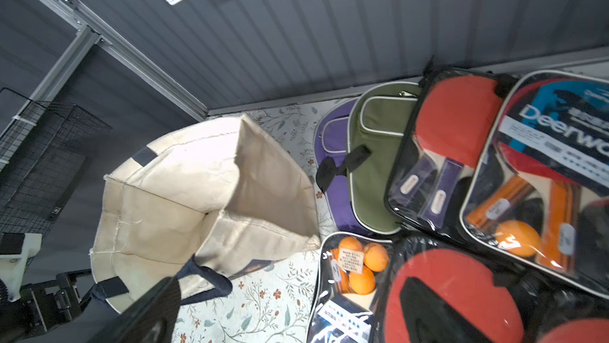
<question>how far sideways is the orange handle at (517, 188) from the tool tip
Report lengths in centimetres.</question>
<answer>29.5 to the right</answer>
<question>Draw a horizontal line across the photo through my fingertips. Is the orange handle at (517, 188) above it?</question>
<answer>yes</answer>
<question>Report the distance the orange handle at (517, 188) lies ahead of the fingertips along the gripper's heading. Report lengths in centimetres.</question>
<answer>19.5</answer>
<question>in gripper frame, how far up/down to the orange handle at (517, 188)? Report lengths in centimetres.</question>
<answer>7.6 down</answer>
